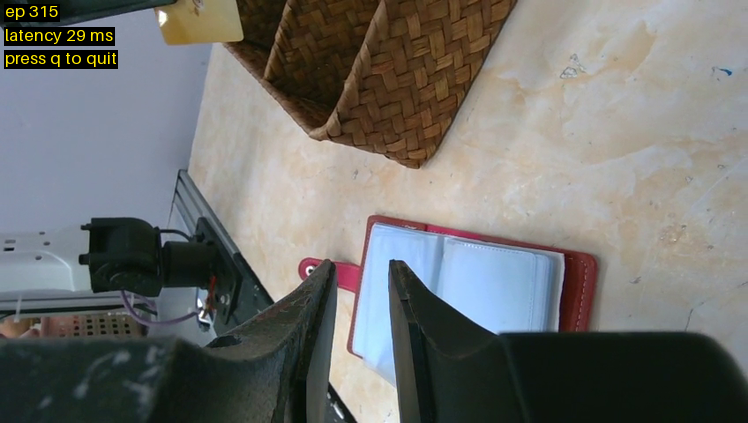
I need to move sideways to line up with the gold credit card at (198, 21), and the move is 11 cm to the left.
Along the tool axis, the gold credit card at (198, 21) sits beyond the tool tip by 18 cm.
